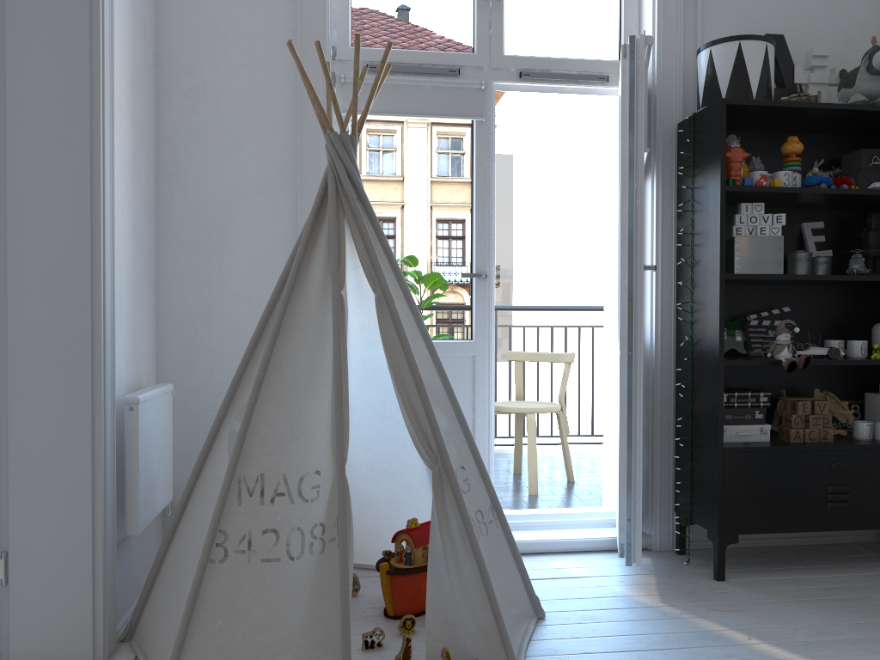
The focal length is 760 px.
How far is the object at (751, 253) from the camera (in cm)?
277.1
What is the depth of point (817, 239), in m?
2.990
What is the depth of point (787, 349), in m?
2.620
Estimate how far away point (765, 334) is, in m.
2.926
